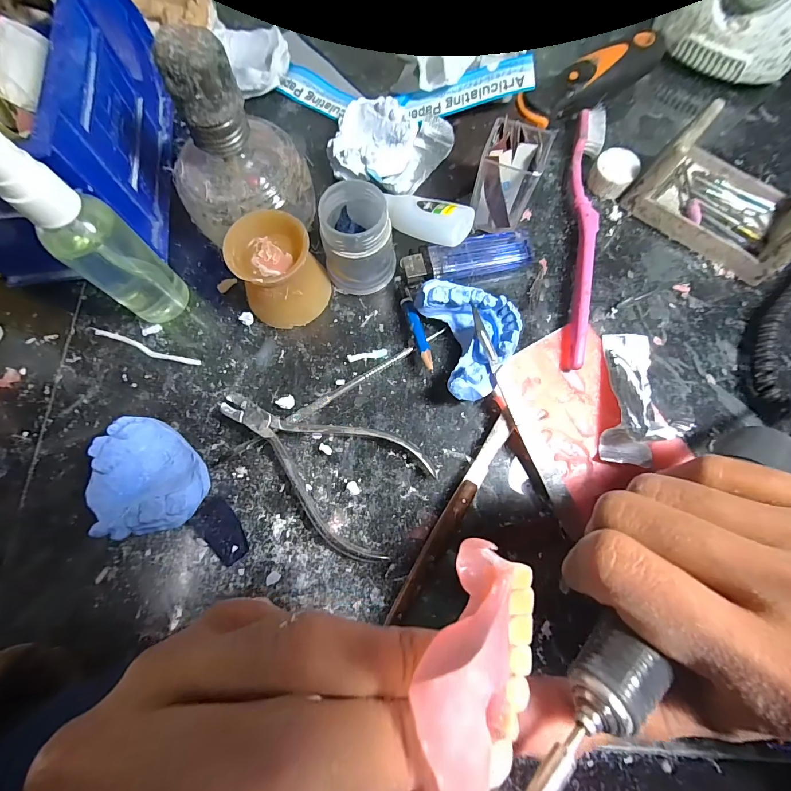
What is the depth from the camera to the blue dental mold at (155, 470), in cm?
19.6
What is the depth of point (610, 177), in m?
0.24
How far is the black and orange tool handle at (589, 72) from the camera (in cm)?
26.4
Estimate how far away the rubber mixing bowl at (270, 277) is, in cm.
21.7
